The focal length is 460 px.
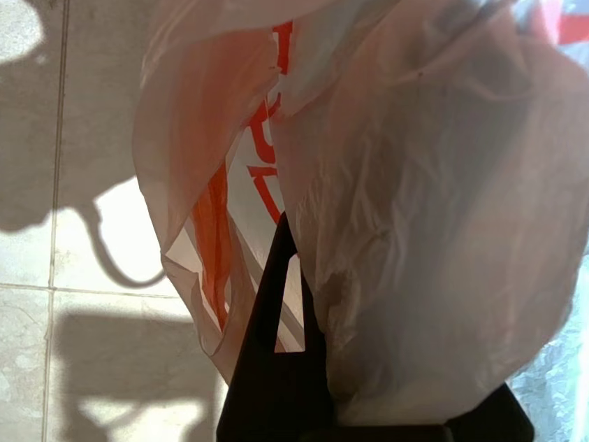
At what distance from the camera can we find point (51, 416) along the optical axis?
37.5cm

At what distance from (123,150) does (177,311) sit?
0.450 feet

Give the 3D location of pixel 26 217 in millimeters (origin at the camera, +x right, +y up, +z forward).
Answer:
(-182, 2, 306)

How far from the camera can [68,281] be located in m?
0.332

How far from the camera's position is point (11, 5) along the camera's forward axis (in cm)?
25.9

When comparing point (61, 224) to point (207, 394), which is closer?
point (61, 224)

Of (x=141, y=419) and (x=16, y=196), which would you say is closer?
(x=16, y=196)

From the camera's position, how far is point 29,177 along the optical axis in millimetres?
297

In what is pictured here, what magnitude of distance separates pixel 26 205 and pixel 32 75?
85 millimetres

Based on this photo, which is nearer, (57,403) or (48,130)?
(48,130)

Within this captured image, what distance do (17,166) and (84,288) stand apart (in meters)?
0.100

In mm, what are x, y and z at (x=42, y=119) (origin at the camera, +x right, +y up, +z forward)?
(-159, 63, 285)

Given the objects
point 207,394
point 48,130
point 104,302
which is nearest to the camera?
point 48,130

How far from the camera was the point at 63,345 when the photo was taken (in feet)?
1.152

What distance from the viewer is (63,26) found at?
269 millimetres

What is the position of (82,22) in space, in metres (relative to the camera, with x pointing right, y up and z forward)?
(-0.126, 0.117, 0.270)

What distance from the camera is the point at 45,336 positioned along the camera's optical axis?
345mm

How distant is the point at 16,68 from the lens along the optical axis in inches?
10.67

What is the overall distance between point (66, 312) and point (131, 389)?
3.63 inches

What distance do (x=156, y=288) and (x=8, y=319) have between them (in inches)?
4.26

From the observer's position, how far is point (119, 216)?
32.2 cm

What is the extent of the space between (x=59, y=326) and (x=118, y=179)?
130 millimetres

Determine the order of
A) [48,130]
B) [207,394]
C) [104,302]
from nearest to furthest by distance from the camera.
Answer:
[48,130]
[104,302]
[207,394]
